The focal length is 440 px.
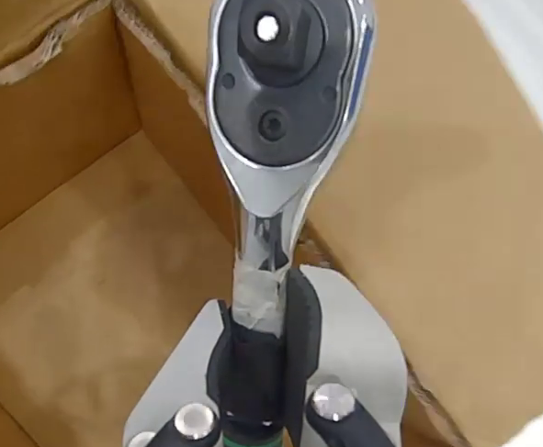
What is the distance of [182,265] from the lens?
353 millimetres

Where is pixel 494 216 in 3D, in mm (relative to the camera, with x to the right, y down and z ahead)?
(114, -3, 226)

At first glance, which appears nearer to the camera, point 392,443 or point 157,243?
point 392,443

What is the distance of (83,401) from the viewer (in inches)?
12.85

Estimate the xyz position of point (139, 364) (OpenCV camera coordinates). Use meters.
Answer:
(-0.103, 0.111, 0.337)

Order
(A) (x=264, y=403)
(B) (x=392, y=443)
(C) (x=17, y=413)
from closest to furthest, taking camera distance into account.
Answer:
1. (B) (x=392, y=443)
2. (A) (x=264, y=403)
3. (C) (x=17, y=413)

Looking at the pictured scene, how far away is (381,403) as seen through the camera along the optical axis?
87 mm

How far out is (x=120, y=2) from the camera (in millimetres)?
226

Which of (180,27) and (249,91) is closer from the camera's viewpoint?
(249,91)

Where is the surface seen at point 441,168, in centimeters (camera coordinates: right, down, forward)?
(8.5, -2.7, 22.5)

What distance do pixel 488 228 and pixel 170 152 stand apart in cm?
22.0

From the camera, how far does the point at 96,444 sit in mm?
323

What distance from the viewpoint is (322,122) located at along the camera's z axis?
9.9 cm

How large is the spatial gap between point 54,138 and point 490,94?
25.4 cm

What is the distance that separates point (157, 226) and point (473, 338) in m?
0.241

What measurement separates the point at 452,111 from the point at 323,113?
0.505 feet

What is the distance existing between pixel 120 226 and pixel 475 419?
0.909 feet

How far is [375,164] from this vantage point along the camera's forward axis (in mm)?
223

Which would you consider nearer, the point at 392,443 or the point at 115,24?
the point at 392,443

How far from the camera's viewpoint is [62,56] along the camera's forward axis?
0.770 feet

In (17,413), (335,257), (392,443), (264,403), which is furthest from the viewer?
(17,413)

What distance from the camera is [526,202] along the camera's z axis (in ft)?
0.745

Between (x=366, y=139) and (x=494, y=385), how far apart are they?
0.144 meters
